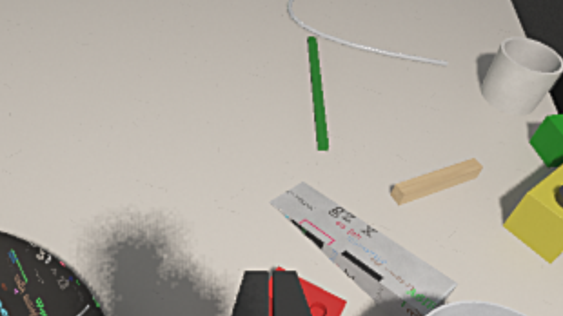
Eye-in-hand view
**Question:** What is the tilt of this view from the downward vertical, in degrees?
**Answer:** 46 degrees

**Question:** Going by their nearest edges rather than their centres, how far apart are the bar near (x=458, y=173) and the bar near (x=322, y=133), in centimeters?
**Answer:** 7.2 cm

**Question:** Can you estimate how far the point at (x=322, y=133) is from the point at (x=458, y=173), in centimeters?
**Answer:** 13.1 cm

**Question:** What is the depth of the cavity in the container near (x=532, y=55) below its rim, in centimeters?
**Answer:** 5.4 cm

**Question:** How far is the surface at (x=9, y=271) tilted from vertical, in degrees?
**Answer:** 60 degrees

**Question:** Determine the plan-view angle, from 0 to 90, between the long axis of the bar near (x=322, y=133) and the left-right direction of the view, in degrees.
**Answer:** 89 degrees

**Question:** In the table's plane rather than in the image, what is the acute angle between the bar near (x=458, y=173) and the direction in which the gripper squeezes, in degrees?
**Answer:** 28 degrees

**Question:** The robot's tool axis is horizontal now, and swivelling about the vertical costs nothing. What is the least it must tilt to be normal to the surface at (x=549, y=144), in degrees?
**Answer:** 0 degrees

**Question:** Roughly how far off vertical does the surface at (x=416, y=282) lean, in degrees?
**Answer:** 79 degrees

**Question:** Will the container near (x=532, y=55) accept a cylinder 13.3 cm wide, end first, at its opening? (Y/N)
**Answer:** N

